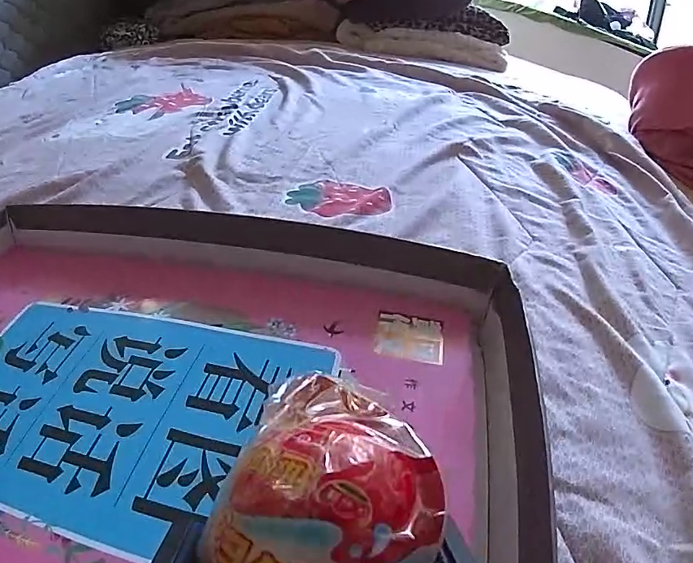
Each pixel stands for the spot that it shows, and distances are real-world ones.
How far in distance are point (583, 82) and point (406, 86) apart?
3.108 feet

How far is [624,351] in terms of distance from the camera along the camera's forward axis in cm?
23.6

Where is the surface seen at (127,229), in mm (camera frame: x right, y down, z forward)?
(-122, -34, 264)

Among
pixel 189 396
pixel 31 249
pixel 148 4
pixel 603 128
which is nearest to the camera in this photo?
pixel 189 396

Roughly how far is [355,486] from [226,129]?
16.48 inches

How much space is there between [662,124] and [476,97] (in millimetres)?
284

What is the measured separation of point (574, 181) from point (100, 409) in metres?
0.427

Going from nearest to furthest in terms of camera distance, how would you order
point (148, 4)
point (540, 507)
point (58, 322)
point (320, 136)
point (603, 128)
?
point (540, 507)
point (58, 322)
point (320, 136)
point (603, 128)
point (148, 4)

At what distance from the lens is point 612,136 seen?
53.9cm

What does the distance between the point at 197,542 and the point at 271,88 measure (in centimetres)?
57.2

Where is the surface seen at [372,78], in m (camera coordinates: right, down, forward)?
(0.039, -0.289, 0.662)

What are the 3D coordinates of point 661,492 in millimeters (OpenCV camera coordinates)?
(133, 78, 163)

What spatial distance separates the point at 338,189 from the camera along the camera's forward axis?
0.364 meters

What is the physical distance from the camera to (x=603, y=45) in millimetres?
2264

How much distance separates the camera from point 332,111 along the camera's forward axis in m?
0.514

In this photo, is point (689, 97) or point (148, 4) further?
point (148, 4)

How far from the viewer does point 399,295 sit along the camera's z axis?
252 millimetres

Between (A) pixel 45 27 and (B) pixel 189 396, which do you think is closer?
(B) pixel 189 396

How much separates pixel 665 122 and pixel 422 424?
0.684 metres

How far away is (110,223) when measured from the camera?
10.43 inches

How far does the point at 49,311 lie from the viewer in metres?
0.224

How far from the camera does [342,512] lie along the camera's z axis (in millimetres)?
81

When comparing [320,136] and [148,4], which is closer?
[320,136]
